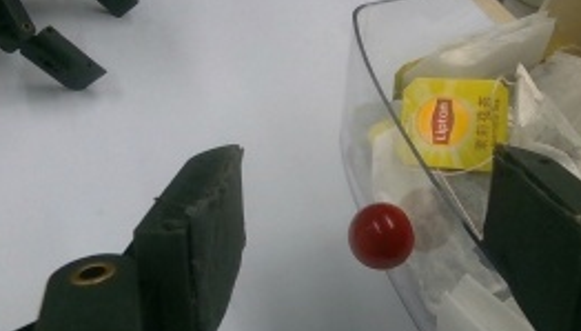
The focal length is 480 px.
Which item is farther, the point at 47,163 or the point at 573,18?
the point at 47,163

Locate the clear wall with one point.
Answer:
[373,69]

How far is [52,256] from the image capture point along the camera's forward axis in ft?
0.76

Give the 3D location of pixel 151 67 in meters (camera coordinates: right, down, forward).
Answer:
(-0.091, -0.065, 0.324)

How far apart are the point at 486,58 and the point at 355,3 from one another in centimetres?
29.0

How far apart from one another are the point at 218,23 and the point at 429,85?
261 mm

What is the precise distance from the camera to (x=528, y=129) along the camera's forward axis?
127 mm

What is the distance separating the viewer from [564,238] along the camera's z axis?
0.234 ft

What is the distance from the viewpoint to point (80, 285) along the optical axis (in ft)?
0.21

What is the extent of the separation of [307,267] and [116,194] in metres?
0.11

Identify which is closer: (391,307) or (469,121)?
(469,121)

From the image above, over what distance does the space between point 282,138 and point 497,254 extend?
0.22m

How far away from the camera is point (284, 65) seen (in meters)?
0.35

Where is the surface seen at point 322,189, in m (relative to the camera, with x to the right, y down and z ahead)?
(0.019, 0.014, 0.285)

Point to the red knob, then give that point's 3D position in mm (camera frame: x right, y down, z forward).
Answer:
(382, 236), at (24, 18, 124)

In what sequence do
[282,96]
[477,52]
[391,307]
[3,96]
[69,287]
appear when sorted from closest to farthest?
[69,287]
[477,52]
[391,307]
[3,96]
[282,96]

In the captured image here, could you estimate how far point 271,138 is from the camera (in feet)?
0.99

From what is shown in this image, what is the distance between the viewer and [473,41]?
16.1 centimetres

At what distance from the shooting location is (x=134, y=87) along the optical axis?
1.015 feet
